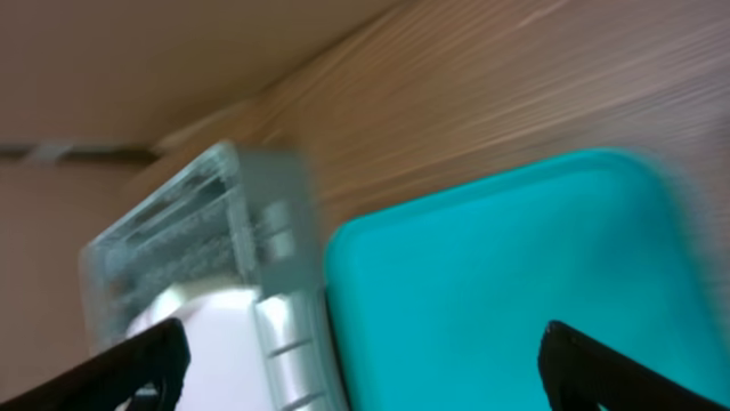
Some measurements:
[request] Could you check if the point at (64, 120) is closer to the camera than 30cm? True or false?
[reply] False
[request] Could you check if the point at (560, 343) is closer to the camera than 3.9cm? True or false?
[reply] False
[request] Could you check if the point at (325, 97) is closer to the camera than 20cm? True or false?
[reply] False
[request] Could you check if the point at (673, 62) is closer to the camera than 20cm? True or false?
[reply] False
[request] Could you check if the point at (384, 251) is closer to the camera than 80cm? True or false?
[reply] True
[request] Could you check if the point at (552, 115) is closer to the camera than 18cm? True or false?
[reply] False
